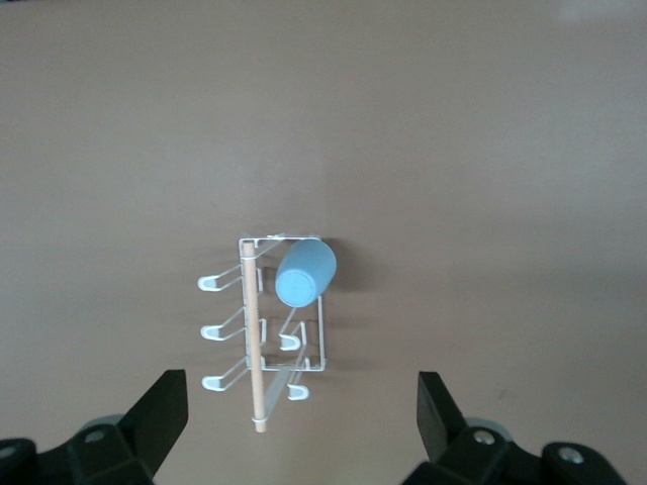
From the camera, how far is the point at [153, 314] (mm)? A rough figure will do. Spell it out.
seven hundred one millimetres
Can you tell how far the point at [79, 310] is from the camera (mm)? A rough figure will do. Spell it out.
seven hundred sixteen millimetres
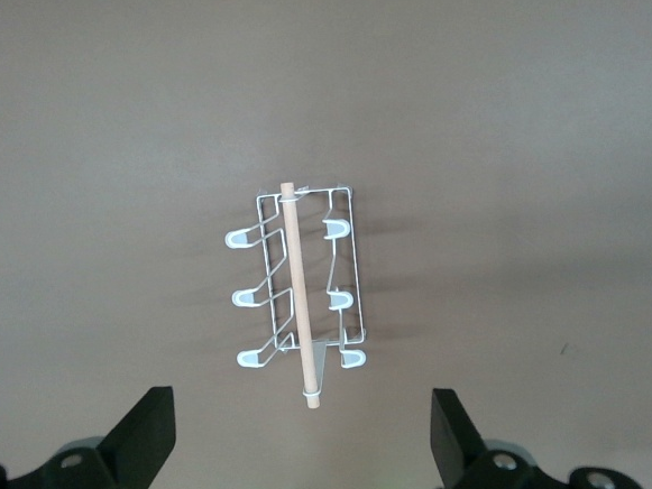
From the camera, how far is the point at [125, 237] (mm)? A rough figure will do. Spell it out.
six hundred forty-six millimetres
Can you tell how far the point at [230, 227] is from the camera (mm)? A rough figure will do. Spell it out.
six hundred thirty-six millimetres
